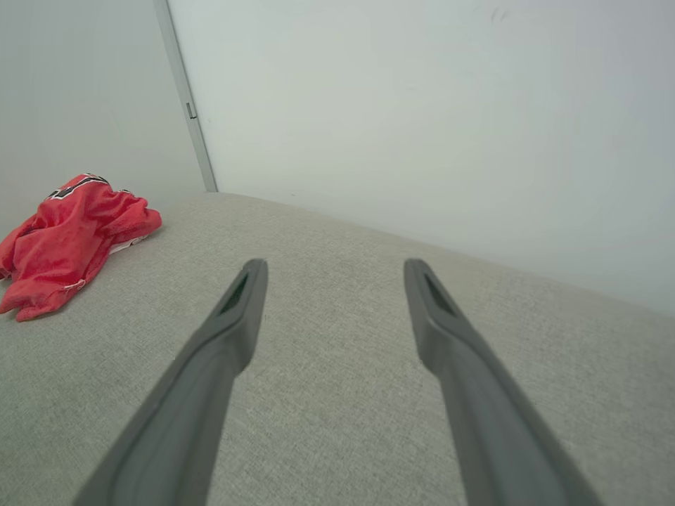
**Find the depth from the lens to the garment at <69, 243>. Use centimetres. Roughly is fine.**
37

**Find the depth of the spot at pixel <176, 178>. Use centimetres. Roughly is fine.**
82

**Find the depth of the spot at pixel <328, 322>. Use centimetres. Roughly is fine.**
31

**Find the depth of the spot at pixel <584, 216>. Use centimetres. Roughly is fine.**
45

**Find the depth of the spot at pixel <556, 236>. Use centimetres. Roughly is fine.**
48

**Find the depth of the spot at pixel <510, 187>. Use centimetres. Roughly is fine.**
49

